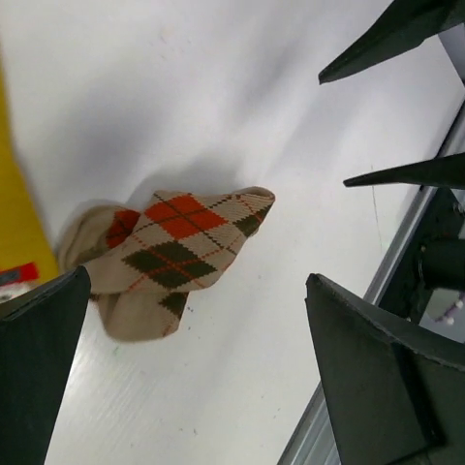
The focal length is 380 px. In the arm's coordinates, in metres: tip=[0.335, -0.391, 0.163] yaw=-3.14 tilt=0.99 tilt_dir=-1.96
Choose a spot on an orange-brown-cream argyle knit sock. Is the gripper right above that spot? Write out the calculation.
Orange-brown-cream argyle knit sock: pixel (147, 259)
Where the gripper would land: (117, 261)
Gap right in the picture: about 0.018 m
Gap up in the picture: about 0.002 m
Picture right, in the arm's axes = (cos(yaw), sin(yaw)) = (cos(-3.14), sin(-3.14)) = (-1.000, -0.002)
Picture up, in the arm's axes = (-sin(yaw), cos(yaw)) = (0.002, -1.000)
Move = gap right * picture right + gap up * picture up = 0.018 * (-1.000, -0.002) + 0.002 * (0.002, -1.000) = (-0.018, -0.002) m
Target = tip + move = (0.335, -0.391) + (-0.018, -0.002) = (0.317, -0.393) m
Length of the move = sqrt((-0.018)^2 + (-0.002)^2) = 0.018 m
Lined up (within 0.02 m)? 0.018 < 0.02, so yes
